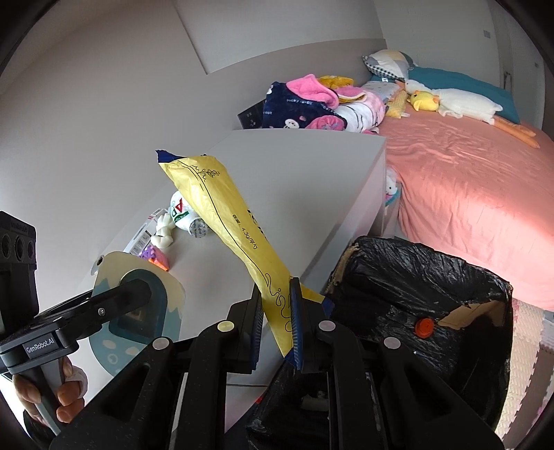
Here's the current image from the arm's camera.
Report the depth value at the black-lined bin located at x=433, y=277. (in millimeters) Number only. 279
Depth of the yellow wrapper located at x=229, y=222 from the viewer (millimeters)? Number only. 107
Is it the spot at pixel x=238, y=115 or the spot at pixel x=126, y=145 that's farther from the camera? spot at pixel x=238, y=115
Is the spot at pixel x=400, y=198 less than 1000 mm out from the lens? yes
Quick one: depth of the spot at pixel x=152, y=89 (millimeters)? Number only. 401
Quick one: depth of the spot at pixel x=107, y=161 (millimeters)? Number only. 390
